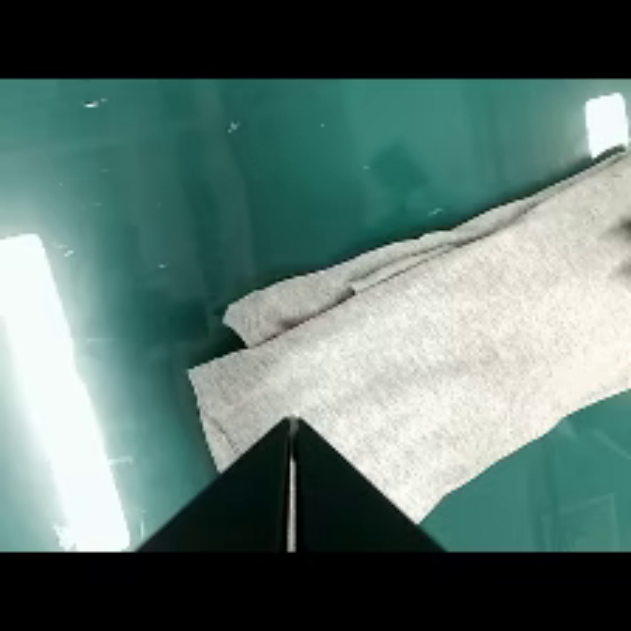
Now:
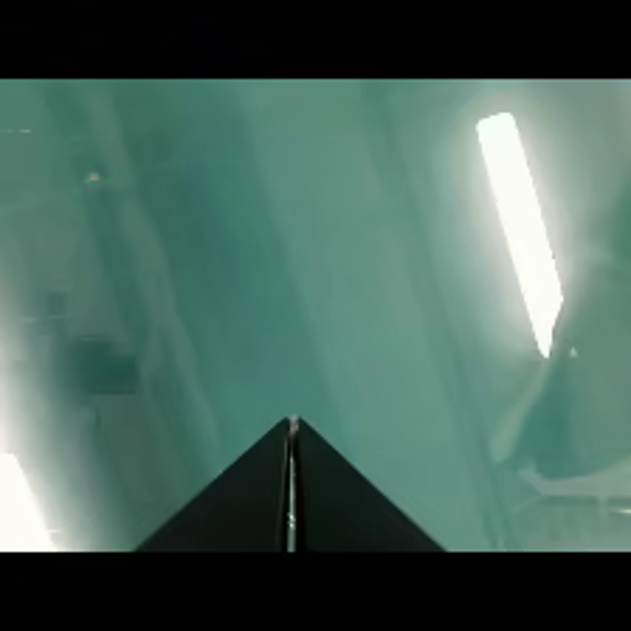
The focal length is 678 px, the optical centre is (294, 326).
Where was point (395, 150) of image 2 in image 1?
[558, 135]
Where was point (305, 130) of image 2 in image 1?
[465, 104]
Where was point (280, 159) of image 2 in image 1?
[434, 131]
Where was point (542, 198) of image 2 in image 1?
out of view
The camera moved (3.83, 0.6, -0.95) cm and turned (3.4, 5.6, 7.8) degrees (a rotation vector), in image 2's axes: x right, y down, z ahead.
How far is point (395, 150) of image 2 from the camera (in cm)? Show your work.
In image 1: (558, 135)
Lens distortion: small
Without the rotation = (558, 135) rotated by (-3.4, -5.6, -7.8) degrees = (457, 155)
Shift in x = 457 - 395 = 62 px
Pixels from centre = 457 - 294 = 163 px
Depth = (focal length × move right - pixels from centre × move ahead) / shift = (678 × 3.83 - 163 × (-0.95)) / 62 = (2596.74 - (-154.85)) / 62 = 2751.59 / 62 = 44.4 cm
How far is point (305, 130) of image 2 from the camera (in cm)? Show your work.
In image 1: (465, 104)
Lens distortion: small
Without the rotation = (465, 104) rotated by (-3.4, -5.6, -7.8) degrees = (366, 135)
Shift in x = 366 - 305 = 61 px
Pixels from centre = 366 - 294 = 72 px
Depth = (focal length × move right - pixels from centre × move ahead) / shift = (678 × 3.83 - 72 × (-0.95)) / 61 = (2596.74 - (-68.4)) / 61 = 2665.14 / 61 = 43.7 cm
